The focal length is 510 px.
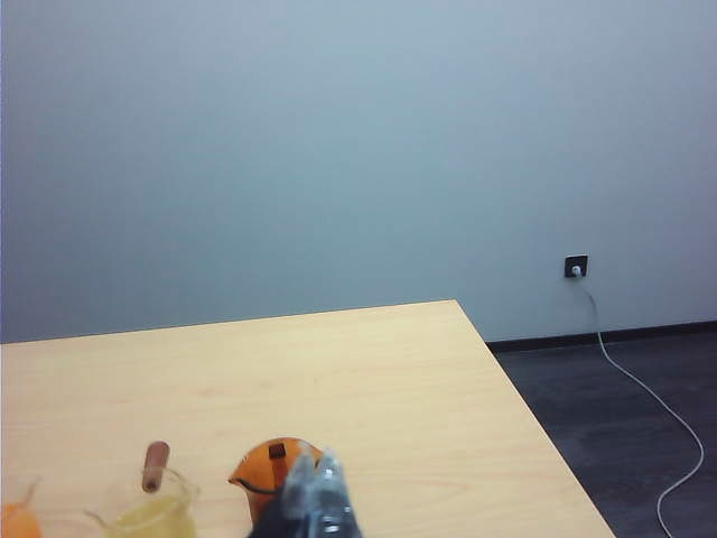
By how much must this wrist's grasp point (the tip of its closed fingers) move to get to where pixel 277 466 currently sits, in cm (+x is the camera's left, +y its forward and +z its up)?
(6.1, 31.4, -12.3)

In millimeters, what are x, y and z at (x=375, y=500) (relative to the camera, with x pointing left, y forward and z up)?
(-9, 421, -192)

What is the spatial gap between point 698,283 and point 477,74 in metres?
1.322

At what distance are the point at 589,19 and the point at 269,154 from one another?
1.175 meters

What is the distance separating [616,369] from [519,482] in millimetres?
1805

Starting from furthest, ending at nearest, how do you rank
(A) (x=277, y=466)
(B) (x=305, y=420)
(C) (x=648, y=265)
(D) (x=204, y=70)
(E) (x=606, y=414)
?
1. (C) (x=648, y=265)
2. (E) (x=606, y=414)
3. (D) (x=204, y=70)
4. (B) (x=305, y=420)
5. (A) (x=277, y=466)

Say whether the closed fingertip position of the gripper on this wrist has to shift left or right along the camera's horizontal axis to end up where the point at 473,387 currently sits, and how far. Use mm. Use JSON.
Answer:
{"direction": "right", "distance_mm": 129}

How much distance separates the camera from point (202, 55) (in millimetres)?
1603

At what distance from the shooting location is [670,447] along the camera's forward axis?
1575 millimetres

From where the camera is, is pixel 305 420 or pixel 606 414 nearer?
pixel 305 420

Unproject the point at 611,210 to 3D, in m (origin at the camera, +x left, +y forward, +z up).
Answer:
(-0.957, 1.991, 0.222)

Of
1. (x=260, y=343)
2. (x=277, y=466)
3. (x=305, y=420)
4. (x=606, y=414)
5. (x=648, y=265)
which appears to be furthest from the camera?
(x=648, y=265)

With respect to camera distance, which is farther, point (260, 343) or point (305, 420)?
point (260, 343)

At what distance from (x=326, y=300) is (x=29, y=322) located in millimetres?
1076

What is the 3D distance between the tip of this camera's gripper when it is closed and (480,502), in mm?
365

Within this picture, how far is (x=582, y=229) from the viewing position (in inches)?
78.80

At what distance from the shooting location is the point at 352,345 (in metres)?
0.676

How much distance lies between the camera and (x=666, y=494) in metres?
1.398

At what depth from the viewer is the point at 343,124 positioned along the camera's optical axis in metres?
1.731

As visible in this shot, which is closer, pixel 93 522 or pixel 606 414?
pixel 93 522

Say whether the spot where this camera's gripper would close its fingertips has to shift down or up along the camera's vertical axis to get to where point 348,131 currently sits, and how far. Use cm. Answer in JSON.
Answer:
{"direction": "up", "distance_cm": 50.0}

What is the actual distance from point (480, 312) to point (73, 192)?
1.542 m

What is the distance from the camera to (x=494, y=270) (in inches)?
79.17

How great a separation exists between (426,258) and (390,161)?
398 mm

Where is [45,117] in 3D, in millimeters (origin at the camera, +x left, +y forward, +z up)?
(1005, 1609, 473)

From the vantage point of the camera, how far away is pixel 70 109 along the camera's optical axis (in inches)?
63.32

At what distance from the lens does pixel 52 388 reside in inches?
24.48
